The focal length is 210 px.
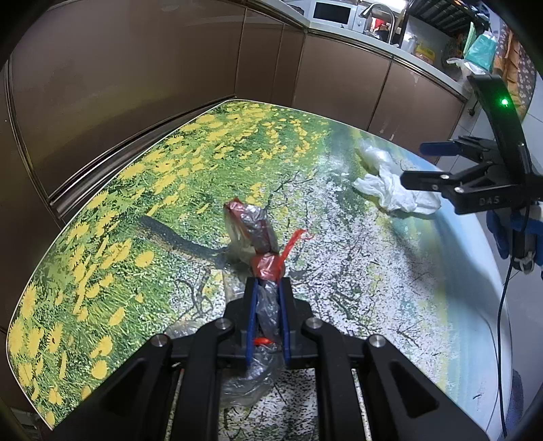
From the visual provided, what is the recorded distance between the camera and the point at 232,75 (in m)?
0.469

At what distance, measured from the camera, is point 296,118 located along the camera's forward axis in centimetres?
36.0

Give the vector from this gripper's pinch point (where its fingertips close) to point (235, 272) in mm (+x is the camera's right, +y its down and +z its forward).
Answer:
(-22, -5, 10)

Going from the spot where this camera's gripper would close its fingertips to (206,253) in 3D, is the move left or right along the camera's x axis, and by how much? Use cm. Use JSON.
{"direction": "left", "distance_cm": 4.5}

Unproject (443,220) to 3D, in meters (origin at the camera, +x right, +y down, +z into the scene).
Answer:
(0.257, -0.013, 0.227)

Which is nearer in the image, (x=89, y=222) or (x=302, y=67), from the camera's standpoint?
(x=89, y=222)

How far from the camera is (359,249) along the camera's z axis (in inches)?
6.63

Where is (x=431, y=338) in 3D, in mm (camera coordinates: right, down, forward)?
(136, 91, 116)

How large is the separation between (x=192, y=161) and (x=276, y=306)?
0.193m

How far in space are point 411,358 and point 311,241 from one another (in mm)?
129

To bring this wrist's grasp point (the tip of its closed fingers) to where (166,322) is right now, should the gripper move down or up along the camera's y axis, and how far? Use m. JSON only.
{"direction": "down", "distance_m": 0.023}

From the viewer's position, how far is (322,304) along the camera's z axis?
132mm

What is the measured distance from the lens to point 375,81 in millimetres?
738

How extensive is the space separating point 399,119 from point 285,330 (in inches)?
45.71

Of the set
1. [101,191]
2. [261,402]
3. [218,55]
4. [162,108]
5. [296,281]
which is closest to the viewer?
[261,402]

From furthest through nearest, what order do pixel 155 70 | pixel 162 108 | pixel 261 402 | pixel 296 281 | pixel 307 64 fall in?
pixel 307 64 → pixel 162 108 → pixel 155 70 → pixel 296 281 → pixel 261 402

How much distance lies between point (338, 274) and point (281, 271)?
2.36 inches

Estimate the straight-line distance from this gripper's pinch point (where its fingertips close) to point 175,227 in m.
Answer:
0.088

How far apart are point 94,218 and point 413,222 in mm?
349

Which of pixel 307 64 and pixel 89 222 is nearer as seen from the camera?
pixel 89 222

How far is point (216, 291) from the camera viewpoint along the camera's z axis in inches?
5.08

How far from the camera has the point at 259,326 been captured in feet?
0.299

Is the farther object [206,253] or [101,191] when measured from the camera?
[101,191]

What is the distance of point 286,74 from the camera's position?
775mm

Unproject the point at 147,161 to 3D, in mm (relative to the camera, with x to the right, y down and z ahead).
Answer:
(-149, -83, 215)

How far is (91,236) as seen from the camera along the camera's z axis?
136mm

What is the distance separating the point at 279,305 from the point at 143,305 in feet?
0.297
